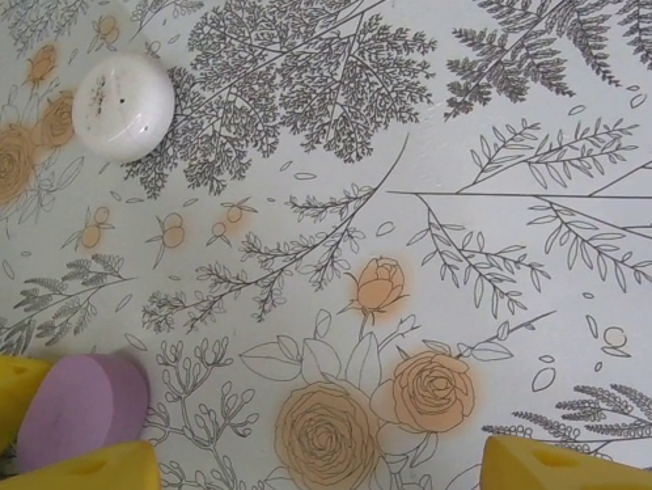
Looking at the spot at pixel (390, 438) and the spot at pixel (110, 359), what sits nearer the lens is the spot at pixel (390, 438).
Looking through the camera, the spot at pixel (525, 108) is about 17.2 cm away.
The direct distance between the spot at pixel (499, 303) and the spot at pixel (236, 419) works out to 10.4 cm.
